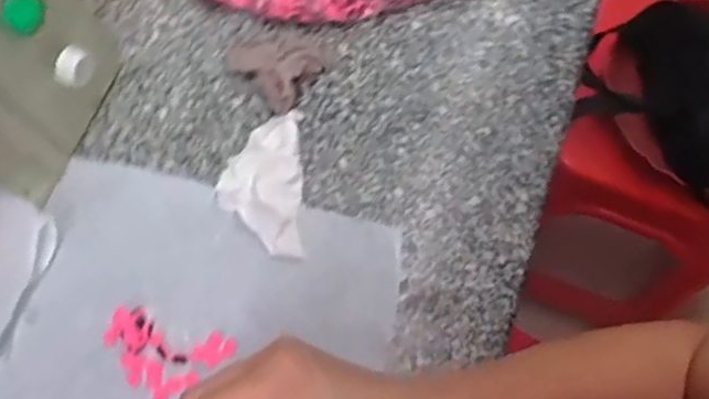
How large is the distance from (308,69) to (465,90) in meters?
0.127

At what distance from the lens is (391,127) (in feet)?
1.704

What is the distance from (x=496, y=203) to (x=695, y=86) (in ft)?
1.243

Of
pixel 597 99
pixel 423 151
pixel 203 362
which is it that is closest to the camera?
pixel 203 362

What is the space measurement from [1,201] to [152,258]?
11.2 centimetres

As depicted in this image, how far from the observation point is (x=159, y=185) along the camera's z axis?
1.615ft

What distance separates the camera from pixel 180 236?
1.596 feet

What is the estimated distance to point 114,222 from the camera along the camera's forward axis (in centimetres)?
48.6

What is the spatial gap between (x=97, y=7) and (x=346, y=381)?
0.421 m

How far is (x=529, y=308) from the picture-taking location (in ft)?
3.840

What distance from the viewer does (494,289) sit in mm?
478

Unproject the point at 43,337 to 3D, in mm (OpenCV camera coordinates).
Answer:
(-217, 97, 465)

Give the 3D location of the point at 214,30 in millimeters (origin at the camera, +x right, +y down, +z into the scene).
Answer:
(-115, -139, 545)

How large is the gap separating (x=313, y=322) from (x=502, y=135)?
0.206 meters

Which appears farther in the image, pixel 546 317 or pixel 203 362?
pixel 546 317

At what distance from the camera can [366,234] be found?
491 mm

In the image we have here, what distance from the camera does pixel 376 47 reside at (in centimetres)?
54.1

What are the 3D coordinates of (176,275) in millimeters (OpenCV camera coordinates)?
(-128, 55, 480)

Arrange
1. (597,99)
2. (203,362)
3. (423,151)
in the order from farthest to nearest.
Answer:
(597,99), (423,151), (203,362)

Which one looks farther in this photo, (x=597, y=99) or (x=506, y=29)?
(x=597, y=99)

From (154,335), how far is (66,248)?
0.095 metres

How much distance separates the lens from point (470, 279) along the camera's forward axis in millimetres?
481

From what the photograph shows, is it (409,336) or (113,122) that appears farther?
(113,122)
